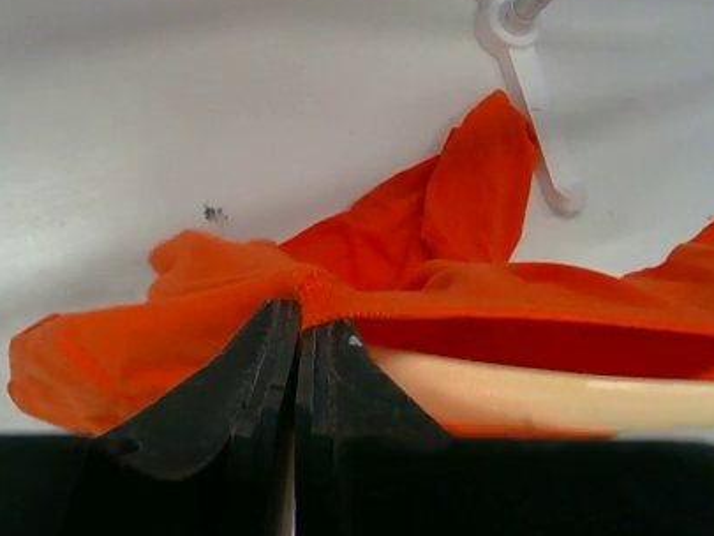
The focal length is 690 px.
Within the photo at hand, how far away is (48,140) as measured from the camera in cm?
50.9

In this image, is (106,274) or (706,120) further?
(706,120)

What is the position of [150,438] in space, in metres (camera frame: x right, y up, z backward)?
(-0.022, -0.018, -0.074)

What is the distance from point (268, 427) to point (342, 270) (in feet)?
1.519

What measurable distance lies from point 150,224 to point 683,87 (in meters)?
0.565

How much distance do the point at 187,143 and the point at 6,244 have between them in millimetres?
156

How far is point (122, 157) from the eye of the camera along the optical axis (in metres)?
0.525

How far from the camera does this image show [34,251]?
49.3 centimetres

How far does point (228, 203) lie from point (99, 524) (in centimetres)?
52.7

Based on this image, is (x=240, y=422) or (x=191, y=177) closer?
(x=240, y=422)

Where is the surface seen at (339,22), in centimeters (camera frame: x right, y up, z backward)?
(-1.6, 22.0, -60.7)

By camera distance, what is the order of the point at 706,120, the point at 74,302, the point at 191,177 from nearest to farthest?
1. the point at 74,302
2. the point at 191,177
3. the point at 706,120

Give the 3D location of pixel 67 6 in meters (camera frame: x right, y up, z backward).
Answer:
(-0.231, 0.209, -0.530)

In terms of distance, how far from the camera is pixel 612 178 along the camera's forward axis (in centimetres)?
67.6

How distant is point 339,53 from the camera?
602 mm

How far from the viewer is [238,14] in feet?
1.893

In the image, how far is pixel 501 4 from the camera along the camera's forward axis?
63.5 centimetres

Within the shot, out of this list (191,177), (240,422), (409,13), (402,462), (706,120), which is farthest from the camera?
(706,120)

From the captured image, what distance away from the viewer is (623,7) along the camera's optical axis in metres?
0.722

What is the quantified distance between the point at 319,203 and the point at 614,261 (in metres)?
0.291

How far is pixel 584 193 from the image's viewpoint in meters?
0.637

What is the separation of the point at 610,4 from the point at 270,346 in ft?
2.381

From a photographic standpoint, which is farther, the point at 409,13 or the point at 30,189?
the point at 409,13
